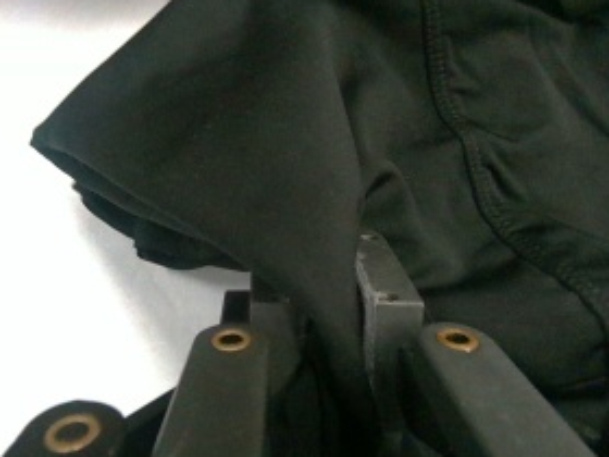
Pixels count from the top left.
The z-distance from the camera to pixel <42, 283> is 12.7 centimeters.
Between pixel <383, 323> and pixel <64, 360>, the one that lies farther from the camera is pixel <64, 360>.
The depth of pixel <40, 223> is 13.4 centimeters.
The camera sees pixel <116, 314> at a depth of 12.6 centimeters.
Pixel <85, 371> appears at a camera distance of 11.9 centimeters.
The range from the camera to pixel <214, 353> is 6.7 centimeters.
